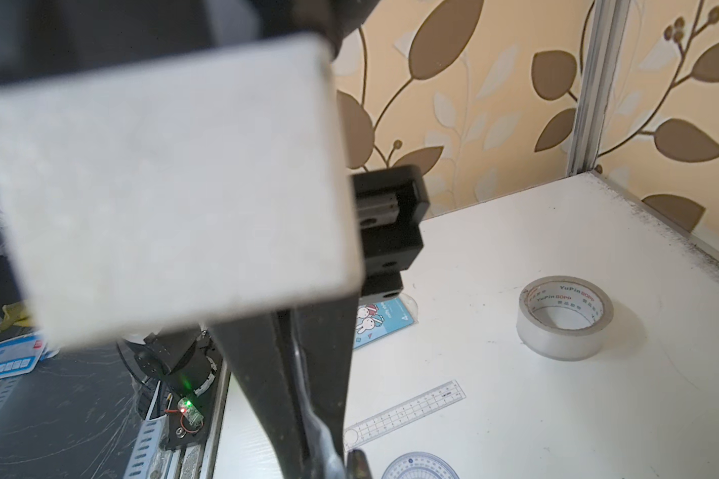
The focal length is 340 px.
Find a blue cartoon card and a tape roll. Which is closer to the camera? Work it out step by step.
Blue cartoon card: pixel (388, 321), depth: about 52.8 cm
Tape roll: pixel (564, 306), depth: about 44.4 cm
Compare the depths: 44.4 < 52.8
Answer: tape roll
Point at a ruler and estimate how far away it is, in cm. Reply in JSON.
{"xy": [439, 397], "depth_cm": 42.3}
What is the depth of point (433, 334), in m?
0.491
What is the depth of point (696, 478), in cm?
30.3
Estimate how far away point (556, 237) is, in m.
0.559
